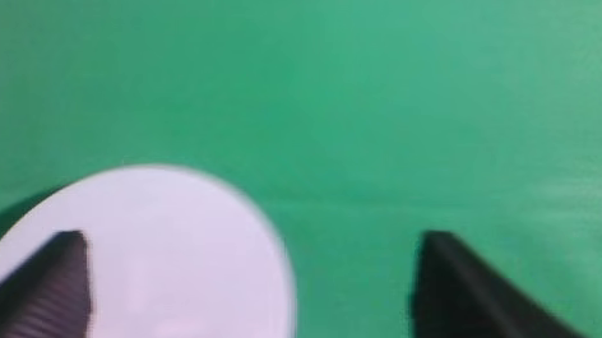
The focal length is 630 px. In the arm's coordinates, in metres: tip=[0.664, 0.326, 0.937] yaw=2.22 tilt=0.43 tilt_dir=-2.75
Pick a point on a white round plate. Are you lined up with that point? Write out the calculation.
White round plate: pixel (193, 281)
Going straight down, the gripper lands at: (217, 213)
Error right in the image ~ -0.008 m
Error up in the image ~ -0.025 m
Image right, in the arm's axes = (cos(yaw), sin(yaw)) = (cos(2.22), sin(2.22)) = (-0.605, 0.797)
Image up, in the arm's axes = (-sin(yaw), cos(yaw)) = (-0.797, -0.605)
Move = error right * image right + error up * image up = -0.008 * (-0.605, 0.797) + (-0.025) * (-0.797, -0.605) = (0.025, 0.009) m
Target = tip + move = (0.664, 0.326) + (0.025, 0.009) = (0.689, 0.335) m
Length of the move = sqrt(0.025**2 + 0.009**2) = 0.027 m
Lined up (within 0.02 m)? 0.027 >= 0.02, so no
